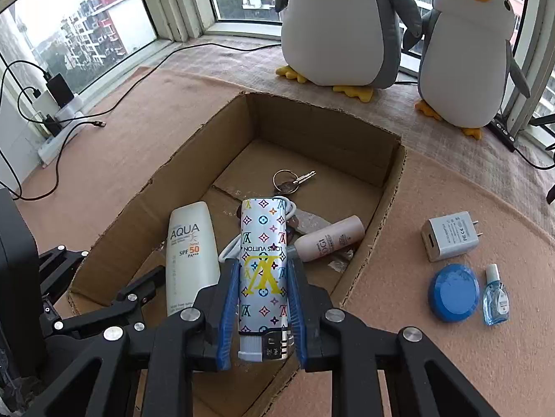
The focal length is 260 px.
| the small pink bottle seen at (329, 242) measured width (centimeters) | 2.0 |
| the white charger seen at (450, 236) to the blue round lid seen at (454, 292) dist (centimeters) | 4.7 |
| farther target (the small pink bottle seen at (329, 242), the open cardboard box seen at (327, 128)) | open cardboard box |
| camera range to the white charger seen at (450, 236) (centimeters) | 17.0 |
